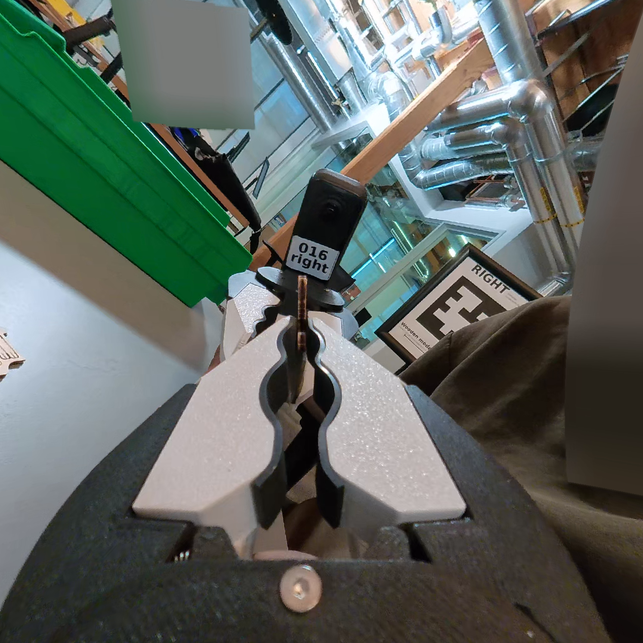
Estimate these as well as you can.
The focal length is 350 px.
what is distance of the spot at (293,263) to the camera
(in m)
It's about 0.297m away.

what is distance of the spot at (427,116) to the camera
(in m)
It's about 2.794m away.

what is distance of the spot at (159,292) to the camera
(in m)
It's about 0.387m away.

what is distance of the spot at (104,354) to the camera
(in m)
It's about 0.228m away.

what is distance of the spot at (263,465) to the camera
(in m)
It's about 0.070m away.

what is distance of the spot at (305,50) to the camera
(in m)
It's about 5.308m away.

